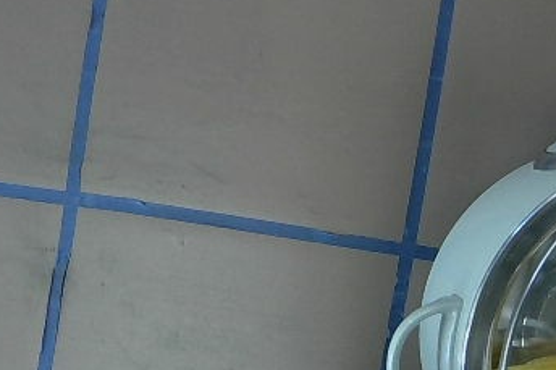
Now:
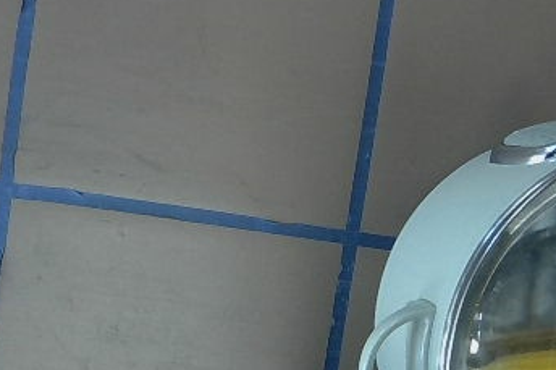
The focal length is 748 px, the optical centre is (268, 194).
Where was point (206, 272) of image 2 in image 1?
[263, 281]
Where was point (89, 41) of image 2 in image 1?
[154, 56]
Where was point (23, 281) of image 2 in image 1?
[87, 288]
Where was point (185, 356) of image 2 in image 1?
[242, 363]
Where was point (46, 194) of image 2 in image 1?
[110, 204]
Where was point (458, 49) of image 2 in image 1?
[516, 64]
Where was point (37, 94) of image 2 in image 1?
[104, 107]
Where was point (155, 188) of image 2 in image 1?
[216, 199]
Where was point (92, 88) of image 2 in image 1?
[156, 101]
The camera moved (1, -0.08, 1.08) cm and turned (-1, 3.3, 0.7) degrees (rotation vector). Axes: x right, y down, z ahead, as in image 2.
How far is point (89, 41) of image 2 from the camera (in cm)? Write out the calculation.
Match in image 1: (154, 56)
Lens distortion: small
Without the rotation = (154, 56) rotated by (1, -3.3, -0.7) degrees = (107, 43)
Disparity in x = 107 - 89 = 18 px
Pixels from centre = 107 - 268 = -161 px
Depth = (focal length · move right - pixels from centre · move ahead) / disparity = (748 · 1 - (-161) · 1.08) / 18 = (748 - (-173.88)) / 18 = 921.88 / 18 = 51.2 cm
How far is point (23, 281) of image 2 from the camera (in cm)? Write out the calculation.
Match in image 1: (87, 288)
Lens distortion: small
Without the rotation = (87, 288) rotated by (1, -3.3, -0.7) degrees = (42, 279)
Disparity in x = 42 - 23 = 19 px
Pixels from centre = 42 - 268 = -226 px
Depth = (focal length · move right - pixels from centre · move ahead) / disparity = (748 · 1 - (-226) · 1.08) / 19 = (748 - (-244.08)) / 19 = 992.08 / 19 = 52.2 cm
